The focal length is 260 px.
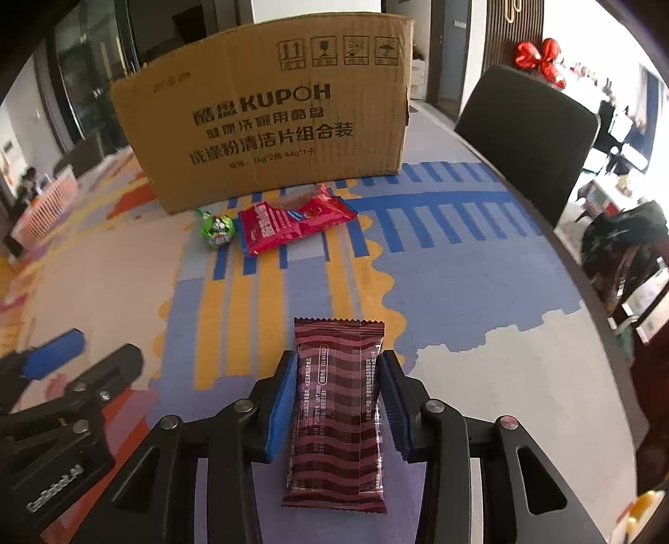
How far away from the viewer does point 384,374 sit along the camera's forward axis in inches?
4.01

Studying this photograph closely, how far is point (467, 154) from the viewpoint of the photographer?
249mm

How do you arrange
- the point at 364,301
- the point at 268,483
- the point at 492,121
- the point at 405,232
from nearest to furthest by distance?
the point at 268,483
the point at 364,301
the point at 405,232
the point at 492,121

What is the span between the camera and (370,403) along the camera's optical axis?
10.2cm

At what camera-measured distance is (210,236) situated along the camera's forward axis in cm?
16.3

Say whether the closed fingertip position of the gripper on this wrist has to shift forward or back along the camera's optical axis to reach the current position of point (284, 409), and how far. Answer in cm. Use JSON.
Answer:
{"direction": "back", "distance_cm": 4.5}

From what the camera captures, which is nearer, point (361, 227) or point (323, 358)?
point (323, 358)

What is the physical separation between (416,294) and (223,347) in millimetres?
118

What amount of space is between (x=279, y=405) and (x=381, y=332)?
6.5cm

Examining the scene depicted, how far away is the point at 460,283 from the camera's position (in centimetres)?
15.2

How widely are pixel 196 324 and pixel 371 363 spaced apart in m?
0.110

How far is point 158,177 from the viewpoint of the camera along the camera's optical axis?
0.170 metres

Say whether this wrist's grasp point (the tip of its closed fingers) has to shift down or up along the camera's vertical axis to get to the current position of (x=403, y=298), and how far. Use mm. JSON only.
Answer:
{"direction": "up", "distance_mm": 30}

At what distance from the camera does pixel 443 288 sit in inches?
5.91

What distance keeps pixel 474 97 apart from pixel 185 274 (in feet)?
2.545

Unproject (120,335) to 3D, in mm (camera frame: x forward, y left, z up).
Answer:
(140, 164, -35)

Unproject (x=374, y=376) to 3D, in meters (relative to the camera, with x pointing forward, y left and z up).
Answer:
(0.109, -0.016, -0.039)

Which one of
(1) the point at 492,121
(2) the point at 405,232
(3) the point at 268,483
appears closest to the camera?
(3) the point at 268,483

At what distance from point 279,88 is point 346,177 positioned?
102 millimetres

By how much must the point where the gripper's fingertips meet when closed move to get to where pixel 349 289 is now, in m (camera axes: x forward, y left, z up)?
(0.024, -0.006, 0.036)

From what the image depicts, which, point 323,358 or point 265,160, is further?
point 265,160

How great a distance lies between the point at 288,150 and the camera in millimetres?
182

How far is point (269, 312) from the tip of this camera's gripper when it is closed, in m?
0.050

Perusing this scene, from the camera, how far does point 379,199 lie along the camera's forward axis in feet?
0.656

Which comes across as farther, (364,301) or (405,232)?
(405,232)

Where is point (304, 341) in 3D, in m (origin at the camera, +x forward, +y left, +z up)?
(0.120, 0.016, -0.025)
